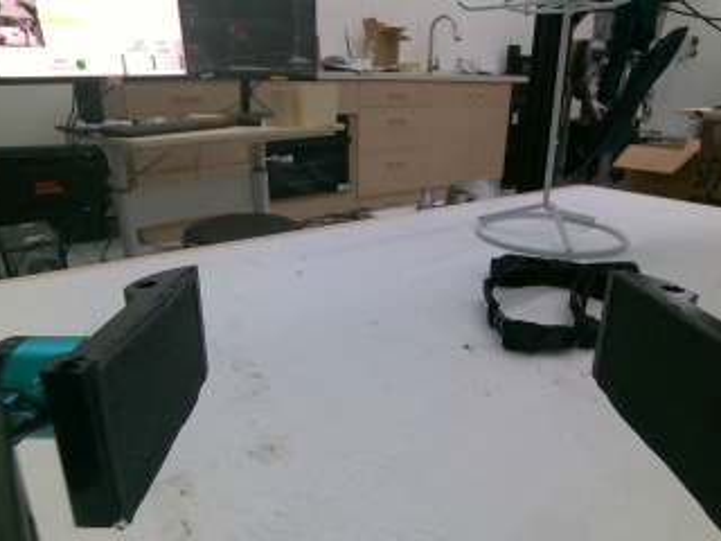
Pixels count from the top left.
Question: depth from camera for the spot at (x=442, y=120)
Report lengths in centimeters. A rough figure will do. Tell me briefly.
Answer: The spot at (x=442, y=120) is at a depth of 284 centimetres.

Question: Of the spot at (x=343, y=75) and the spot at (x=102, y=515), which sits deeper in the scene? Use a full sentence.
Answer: Of the spot at (x=343, y=75) and the spot at (x=102, y=515), the one farther from the camera is the spot at (x=343, y=75).

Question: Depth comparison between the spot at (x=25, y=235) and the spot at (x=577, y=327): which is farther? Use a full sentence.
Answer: Comparing the spot at (x=25, y=235) with the spot at (x=577, y=327), the object at greater depth is the spot at (x=25, y=235).

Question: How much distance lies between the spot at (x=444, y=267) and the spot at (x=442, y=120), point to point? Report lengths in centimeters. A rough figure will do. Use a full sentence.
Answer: Taking depth into account, the spot at (x=444, y=267) and the spot at (x=442, y=120) are 260 centimetres apart.

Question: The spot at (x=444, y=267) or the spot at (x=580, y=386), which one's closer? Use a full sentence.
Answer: From the camera's viewpoint, the closer of the spot at (x=580, y=386) and the spot at (x=444, y=267) is the spot at (x=580, y=386).

